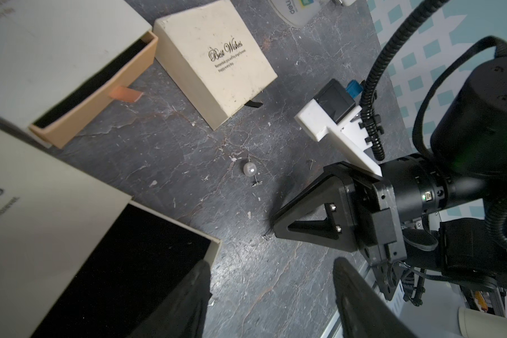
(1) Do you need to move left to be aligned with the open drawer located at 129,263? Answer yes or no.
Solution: yes
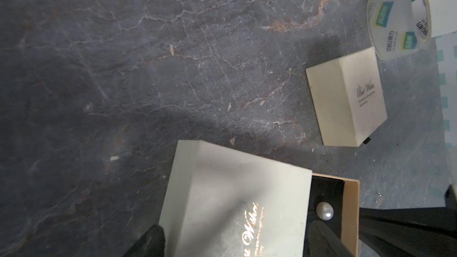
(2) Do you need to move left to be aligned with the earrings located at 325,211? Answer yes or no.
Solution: no
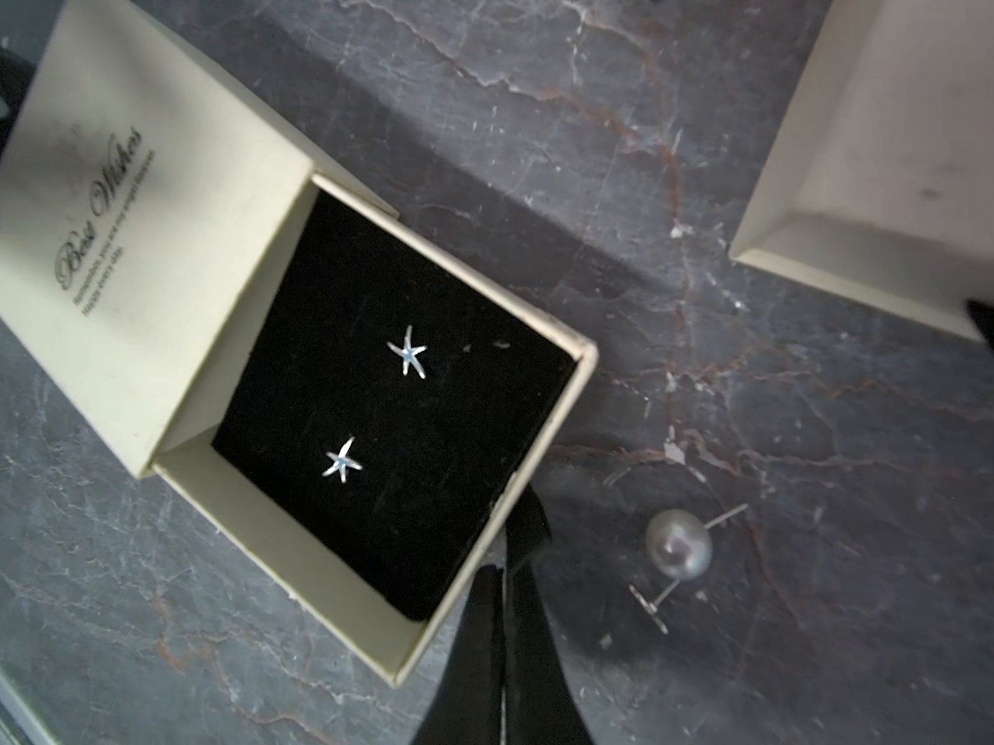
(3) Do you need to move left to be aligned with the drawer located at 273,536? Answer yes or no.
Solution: yes
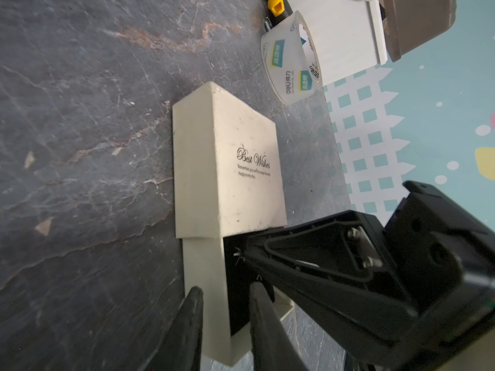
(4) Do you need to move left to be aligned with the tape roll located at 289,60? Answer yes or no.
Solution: no
